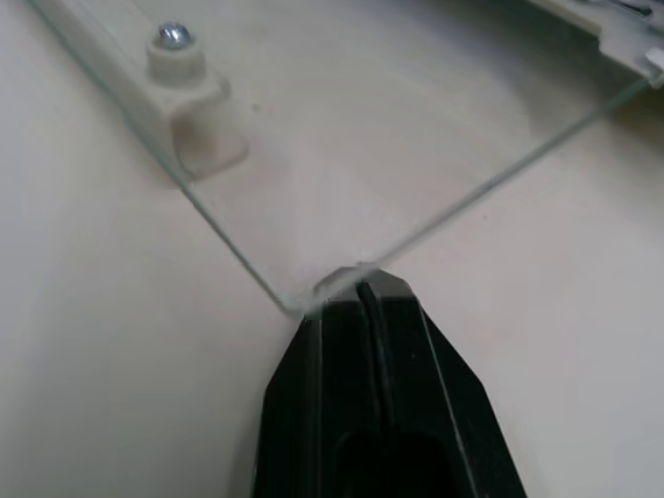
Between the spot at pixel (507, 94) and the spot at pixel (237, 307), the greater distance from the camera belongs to the spot at pixel (507, 94).
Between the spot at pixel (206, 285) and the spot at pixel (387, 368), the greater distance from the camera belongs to the spot at pixel (206, 285).
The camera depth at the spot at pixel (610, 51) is 11.6 centimetres.
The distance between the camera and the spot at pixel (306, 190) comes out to 11.3 centimetres.
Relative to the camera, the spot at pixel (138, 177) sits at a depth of 11.2 centimetres.
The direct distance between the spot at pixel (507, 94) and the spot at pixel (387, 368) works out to 10.7 centimetres.
